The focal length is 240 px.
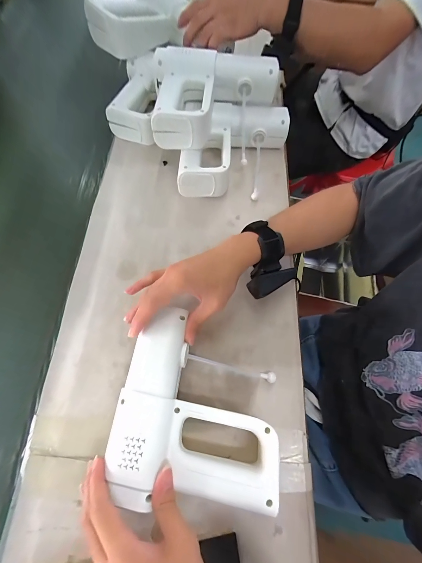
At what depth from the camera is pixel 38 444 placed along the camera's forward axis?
28.0 cm

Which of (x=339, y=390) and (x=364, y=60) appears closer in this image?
(x=339, y=390)

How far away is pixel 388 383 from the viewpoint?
340 mm

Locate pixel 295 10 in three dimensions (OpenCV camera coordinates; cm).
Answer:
(13.0, -40.8, 40.4)

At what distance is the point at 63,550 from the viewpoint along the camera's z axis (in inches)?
9.44

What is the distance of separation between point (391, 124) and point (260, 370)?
0.851 metres

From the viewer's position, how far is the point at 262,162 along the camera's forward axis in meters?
0.501

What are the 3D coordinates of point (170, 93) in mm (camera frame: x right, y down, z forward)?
(-69, -317, 448)

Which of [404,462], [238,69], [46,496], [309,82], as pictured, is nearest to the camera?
[46,496]

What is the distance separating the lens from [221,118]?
0.458 m

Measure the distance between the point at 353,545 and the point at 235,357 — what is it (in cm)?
74.1

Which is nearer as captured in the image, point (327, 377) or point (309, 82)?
point (327, 377)

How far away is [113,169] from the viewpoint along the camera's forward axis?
461mm

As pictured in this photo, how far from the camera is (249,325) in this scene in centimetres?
36.2

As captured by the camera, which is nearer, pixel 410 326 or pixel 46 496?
pixel 46 496

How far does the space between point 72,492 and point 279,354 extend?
300mm

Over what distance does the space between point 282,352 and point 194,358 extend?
0.421ft

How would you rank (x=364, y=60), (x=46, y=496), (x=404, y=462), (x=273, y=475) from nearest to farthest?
(x=273, y=475) → (x=46, y=496) → (x=404, y=462) → (x=364, y=60)

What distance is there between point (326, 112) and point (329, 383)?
0.815 meters

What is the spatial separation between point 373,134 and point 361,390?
78.3 centimetres

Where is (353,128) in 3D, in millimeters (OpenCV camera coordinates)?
(421, -443, 747)

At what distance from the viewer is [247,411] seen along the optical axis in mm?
304

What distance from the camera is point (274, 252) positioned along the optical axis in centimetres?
32.9
